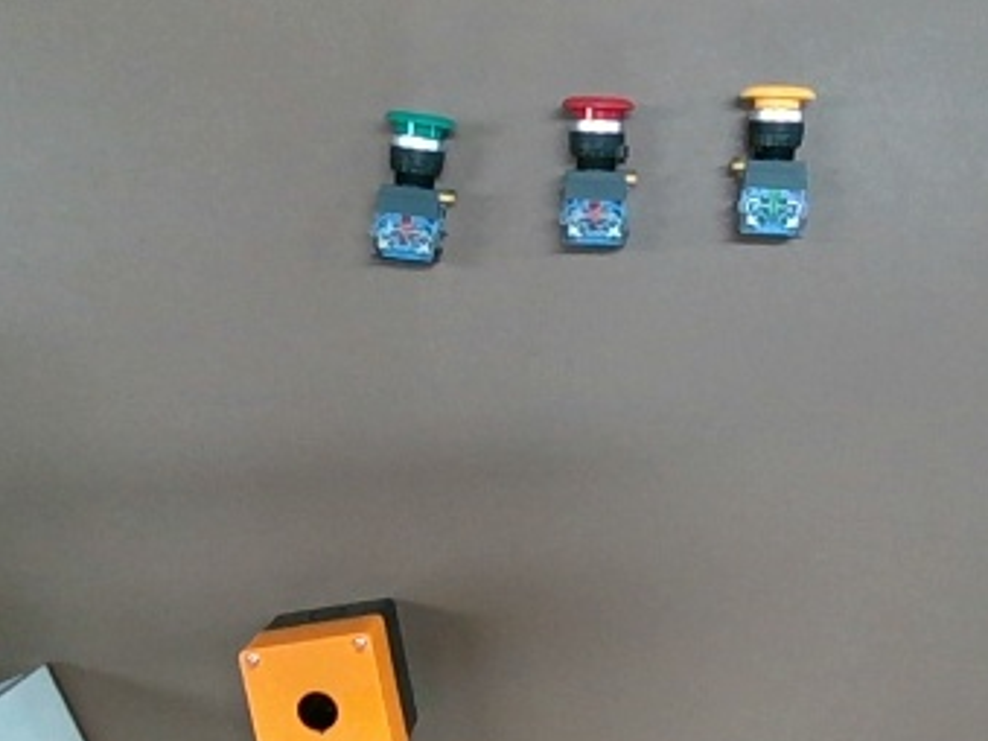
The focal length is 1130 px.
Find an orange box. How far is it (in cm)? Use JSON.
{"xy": [324, 675], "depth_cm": 59.2}
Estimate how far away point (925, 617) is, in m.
0.64
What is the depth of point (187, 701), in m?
0.66
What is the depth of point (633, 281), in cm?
62.3
